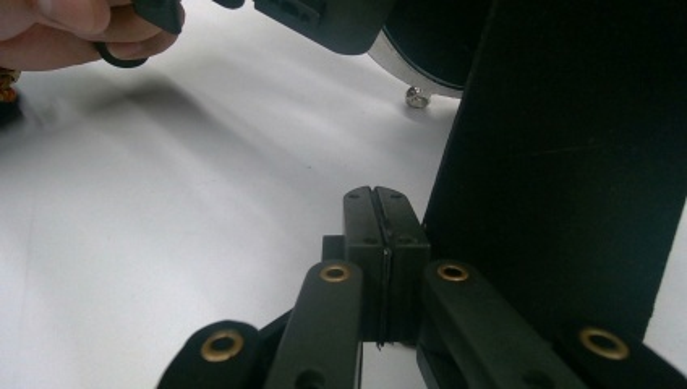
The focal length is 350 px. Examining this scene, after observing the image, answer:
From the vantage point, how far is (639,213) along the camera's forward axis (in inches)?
2.91

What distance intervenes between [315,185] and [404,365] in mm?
79

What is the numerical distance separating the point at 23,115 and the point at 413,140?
22.0cm

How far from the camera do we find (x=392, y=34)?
0.125 meters

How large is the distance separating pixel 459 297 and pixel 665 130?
59 mm

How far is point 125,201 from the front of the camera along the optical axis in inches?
6.14

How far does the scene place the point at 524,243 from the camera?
0.259ft

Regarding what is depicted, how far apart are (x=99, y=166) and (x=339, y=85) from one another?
0.128 m

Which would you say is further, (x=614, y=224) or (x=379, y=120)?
(x=379, y=120)

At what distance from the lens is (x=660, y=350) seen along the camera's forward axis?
0.102 m

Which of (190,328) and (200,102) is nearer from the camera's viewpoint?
(190,328)

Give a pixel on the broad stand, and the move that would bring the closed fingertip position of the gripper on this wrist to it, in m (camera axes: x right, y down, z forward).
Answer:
(559,162), offset (0.038, -0.013, -0.037)

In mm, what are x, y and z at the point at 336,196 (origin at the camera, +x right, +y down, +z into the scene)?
(-3, 1, 148)

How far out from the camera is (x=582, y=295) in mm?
78

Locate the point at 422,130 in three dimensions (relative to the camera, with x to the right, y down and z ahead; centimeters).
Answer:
(3.8, -3.0, 16.8)

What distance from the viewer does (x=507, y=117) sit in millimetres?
77

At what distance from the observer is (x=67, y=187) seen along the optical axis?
16.4cm

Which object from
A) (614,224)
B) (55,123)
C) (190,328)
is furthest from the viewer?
(55,123)
